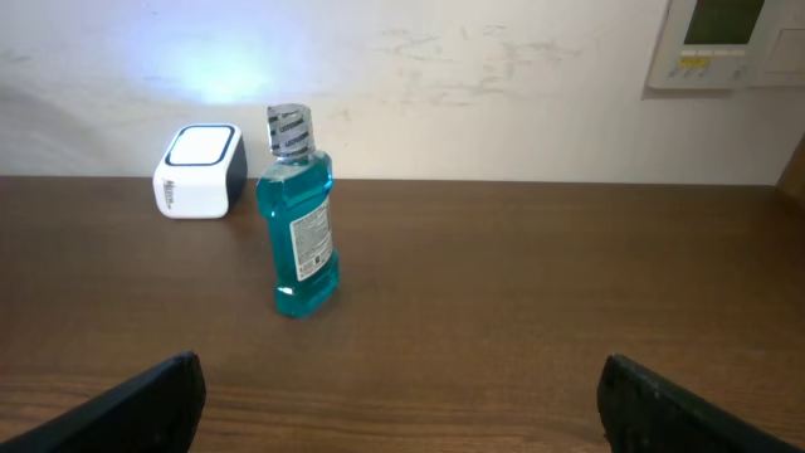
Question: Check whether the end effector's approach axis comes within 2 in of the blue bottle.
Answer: no

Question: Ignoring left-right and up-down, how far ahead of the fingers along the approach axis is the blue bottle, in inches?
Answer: around 8.4 in

